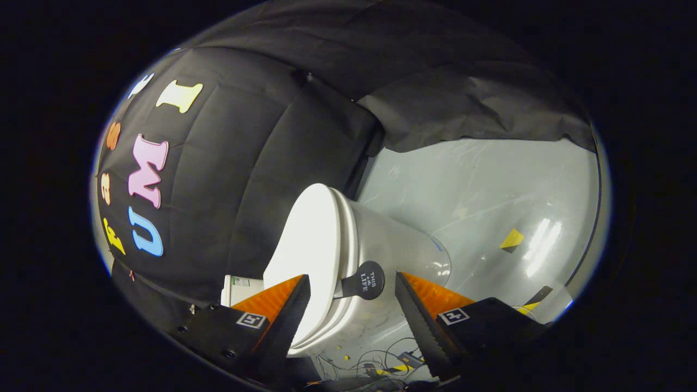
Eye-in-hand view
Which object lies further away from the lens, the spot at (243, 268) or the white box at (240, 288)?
spot at (243, 268)
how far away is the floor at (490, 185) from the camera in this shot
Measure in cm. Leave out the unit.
44.6
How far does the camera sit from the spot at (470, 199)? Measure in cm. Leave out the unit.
49.7
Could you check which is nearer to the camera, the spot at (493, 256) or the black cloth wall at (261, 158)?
spot at (493, 256)
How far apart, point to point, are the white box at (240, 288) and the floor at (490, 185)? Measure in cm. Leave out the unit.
89.3
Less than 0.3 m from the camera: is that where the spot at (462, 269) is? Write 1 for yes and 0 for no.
0
